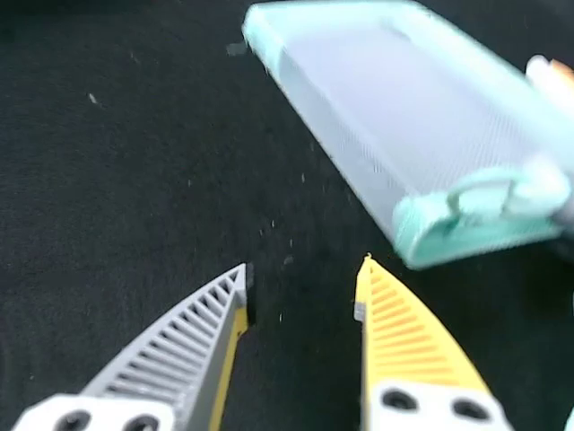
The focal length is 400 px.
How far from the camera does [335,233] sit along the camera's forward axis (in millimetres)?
215

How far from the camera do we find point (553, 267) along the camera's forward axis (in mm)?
193

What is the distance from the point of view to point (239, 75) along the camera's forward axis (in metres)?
0.292

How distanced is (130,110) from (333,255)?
179 mm

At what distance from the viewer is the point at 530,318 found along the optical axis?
18.2cm

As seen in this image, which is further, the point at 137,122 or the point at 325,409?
the point at 137,122

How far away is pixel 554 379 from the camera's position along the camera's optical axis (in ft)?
0.550

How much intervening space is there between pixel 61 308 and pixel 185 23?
0.792 ft

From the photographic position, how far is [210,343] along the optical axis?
0.319 feet

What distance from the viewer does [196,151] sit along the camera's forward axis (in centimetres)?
25.8

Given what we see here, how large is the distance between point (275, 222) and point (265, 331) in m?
0.060

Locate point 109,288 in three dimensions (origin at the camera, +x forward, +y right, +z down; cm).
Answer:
(21.3, -9.3, 3.9)

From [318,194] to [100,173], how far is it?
139mm

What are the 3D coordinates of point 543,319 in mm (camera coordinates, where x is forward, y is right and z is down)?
(181, 114, 47)

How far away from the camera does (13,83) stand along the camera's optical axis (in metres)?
0.316

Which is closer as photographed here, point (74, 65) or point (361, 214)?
point (361, 214)

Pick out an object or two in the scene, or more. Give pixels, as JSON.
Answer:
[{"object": "pouch", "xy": [421, 118]}]
